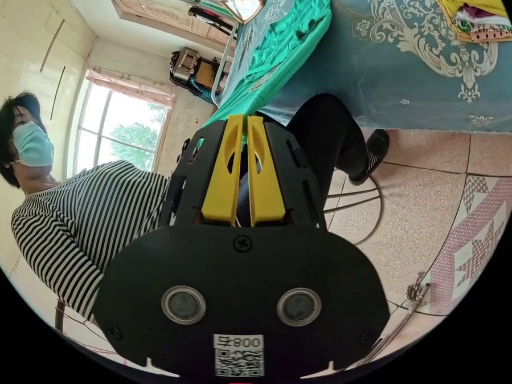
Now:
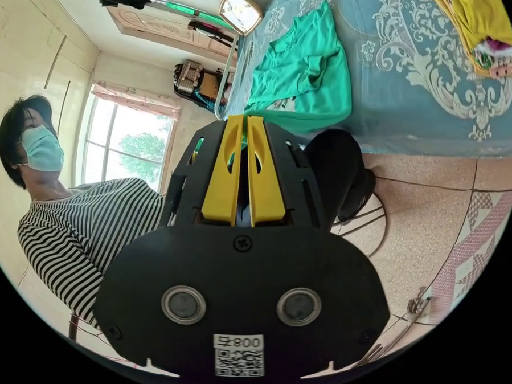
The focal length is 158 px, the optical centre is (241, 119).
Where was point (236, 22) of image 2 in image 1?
[237, 10]
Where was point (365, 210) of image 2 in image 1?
[359, 189]
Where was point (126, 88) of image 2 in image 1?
[121, 74]
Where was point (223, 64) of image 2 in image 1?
[220, 53]
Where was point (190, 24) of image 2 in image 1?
[190, 10]
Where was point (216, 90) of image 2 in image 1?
[211, 79]
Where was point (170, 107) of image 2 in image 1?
[164, 95]
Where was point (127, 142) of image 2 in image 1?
[120, 132]
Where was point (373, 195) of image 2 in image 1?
[367, 178]
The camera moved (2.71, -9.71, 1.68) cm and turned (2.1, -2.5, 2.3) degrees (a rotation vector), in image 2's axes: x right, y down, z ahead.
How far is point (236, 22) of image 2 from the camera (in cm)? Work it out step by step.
In image 1: (237, 10)
Lens distortion: too large to triangulate
Estimated depth ≈ 161.2 cm
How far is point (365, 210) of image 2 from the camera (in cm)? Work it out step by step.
In image 1: (359, 189)
Lens distortion: too large to triangulate
Estimated depth ≈ 67.5 cm
